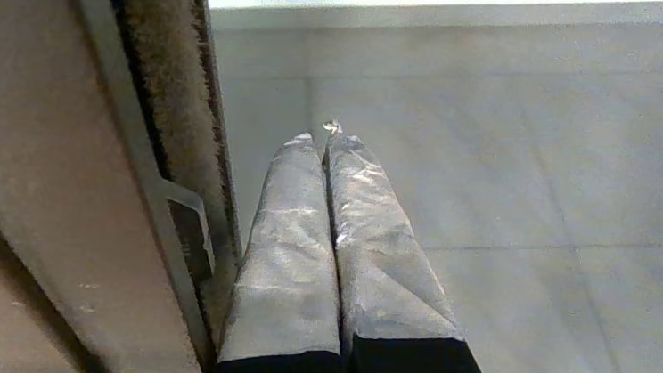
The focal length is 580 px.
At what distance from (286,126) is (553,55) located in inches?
33.15

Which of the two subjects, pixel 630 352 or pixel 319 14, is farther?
pixel 319 14

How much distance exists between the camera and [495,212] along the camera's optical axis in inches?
58.17

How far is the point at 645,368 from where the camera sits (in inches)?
50.05

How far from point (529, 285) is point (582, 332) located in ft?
0.464

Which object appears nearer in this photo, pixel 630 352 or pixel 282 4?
pixel 630 352

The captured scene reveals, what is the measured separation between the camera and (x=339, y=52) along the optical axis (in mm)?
1778

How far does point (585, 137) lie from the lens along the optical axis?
1.628 m

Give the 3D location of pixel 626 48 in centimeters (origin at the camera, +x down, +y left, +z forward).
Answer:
(-41.4, -87.6, 182.9)

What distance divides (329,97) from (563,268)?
2.465 feet

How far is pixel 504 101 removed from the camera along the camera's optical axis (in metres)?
1.692

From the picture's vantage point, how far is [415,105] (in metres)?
1.671

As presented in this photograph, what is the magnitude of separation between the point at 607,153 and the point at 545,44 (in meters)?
0.419

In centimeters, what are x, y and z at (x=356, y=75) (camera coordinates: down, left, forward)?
(-32.8, -6.7, 173.1)

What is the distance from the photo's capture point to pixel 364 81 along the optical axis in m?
1.713

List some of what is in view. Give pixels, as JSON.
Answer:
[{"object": "brush seal", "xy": [161, 35]}]

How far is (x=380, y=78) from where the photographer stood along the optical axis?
5.668ft
